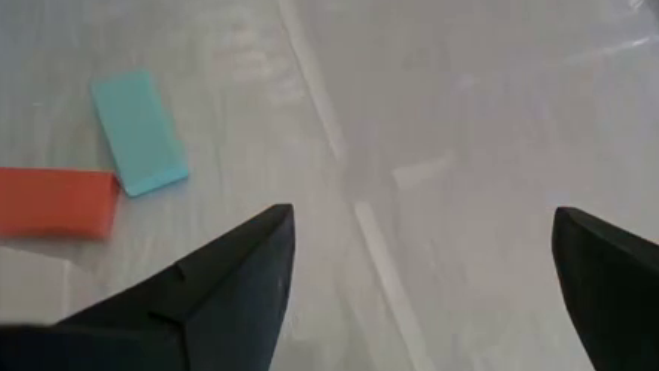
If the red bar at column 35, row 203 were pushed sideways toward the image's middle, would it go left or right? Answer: right
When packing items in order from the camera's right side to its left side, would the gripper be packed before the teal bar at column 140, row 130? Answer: yes
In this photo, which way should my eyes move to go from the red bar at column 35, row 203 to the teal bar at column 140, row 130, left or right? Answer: right
